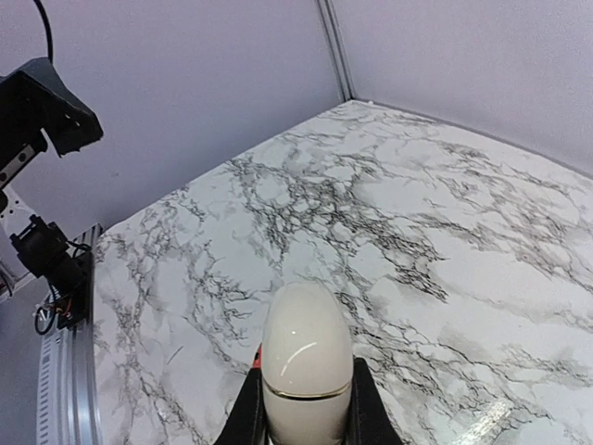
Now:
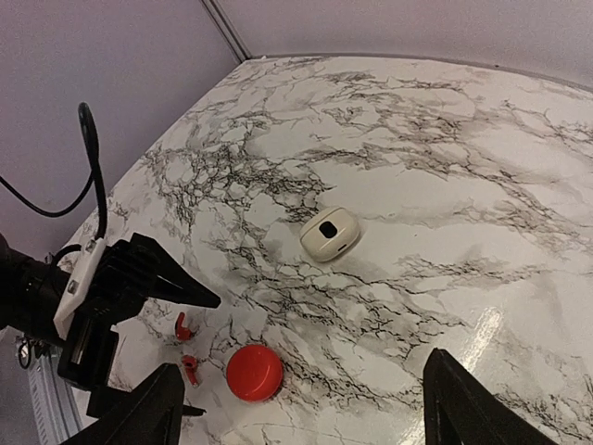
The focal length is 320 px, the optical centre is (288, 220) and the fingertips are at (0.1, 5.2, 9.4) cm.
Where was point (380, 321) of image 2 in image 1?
[478, 400]
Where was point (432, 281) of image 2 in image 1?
[528, 372]
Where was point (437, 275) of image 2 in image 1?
[534, 368]
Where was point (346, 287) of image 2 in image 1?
[451, 362]
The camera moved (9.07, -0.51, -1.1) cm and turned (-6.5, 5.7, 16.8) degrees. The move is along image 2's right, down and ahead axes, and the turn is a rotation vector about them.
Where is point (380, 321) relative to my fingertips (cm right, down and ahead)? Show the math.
Same point in image 1: (478, 400)
Lens distortion: too large to triangulate
Depth by eye ≈ 23.5 cm
Right of the camera ≈ 7.2 cm
Down from the camera ≈ 7.9 cm
From the fingertips = (right, down, depth) − fingertips = (7.2, 7.9, 23.5) − (0.1, 5.2, 9.4) = (7.1, 2.7, 14.1) cm
Is that point where the fingertips would close? no
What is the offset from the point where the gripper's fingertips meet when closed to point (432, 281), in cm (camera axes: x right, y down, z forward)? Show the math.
Same point in image 1: (528, 372)
Lens distortion: too large to triangulate
Depth by eye ≈ 23.4 cm
Right of the camera ≈ 11.5 cm
Down from the camera ≈ 4.9 cm
From the fingertips = (right, down, depth) − fingertips = (11.5, 4.9, 23.4) − (0.1, 5.2, 9.4) = (11.4, -0.3, 14.0) cm
Is that point where the fingertips would close? no
